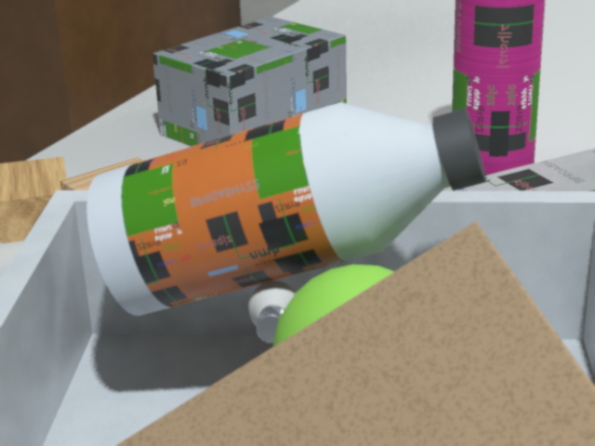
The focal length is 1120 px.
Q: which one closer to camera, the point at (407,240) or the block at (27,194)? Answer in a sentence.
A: The point at (407,240) is in front.
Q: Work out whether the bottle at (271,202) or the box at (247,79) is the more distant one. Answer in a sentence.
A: The box is more distant.
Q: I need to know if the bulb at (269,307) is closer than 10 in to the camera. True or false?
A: False.
